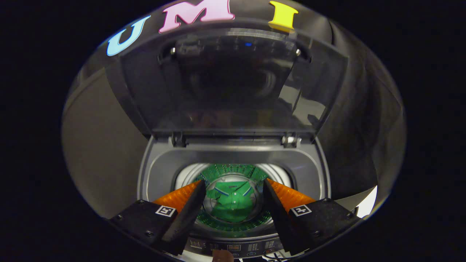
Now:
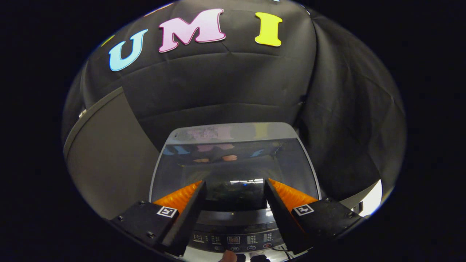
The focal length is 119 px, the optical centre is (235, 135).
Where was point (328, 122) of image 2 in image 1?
[336, 120]
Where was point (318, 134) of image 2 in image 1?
[323, 130]
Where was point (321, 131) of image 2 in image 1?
[327, 128]
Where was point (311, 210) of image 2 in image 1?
on the gripper
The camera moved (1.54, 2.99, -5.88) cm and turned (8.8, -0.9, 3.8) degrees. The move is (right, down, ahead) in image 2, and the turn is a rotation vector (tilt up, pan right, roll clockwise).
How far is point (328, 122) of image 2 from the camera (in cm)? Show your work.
In image 1: (336, 120)
Lens distortion: too large to triangulate
Estimated depth ≈ 57.3 cm
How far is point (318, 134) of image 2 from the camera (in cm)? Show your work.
In image 1: (323, 130)
Lens distortion: too large to triangulate
Estimated depth ≈ 67.0 cm
